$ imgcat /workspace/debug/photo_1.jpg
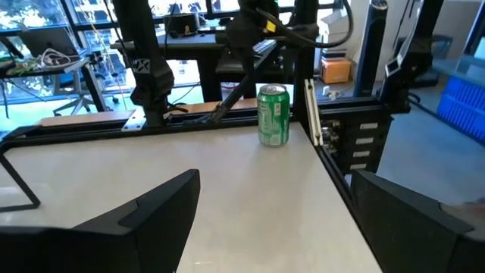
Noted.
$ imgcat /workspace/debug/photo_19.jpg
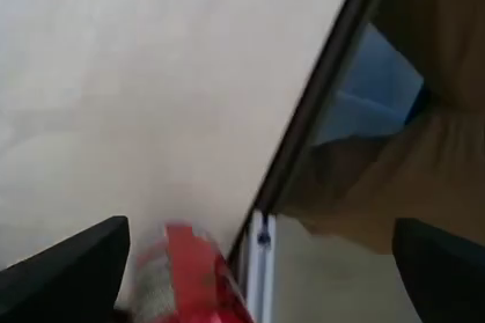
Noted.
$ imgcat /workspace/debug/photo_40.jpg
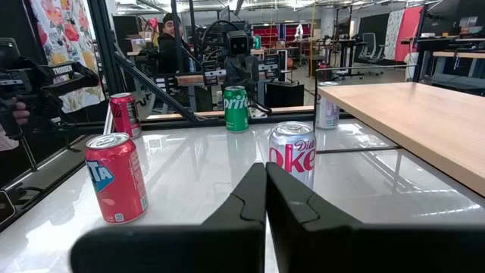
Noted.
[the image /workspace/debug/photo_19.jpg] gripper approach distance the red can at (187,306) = 41 mm.
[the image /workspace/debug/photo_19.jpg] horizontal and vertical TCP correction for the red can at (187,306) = Left: 22 mm and down: 60 mm.
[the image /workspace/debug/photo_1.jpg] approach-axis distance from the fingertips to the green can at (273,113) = 367 mm.
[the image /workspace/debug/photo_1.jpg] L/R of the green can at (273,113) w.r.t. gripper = Right.
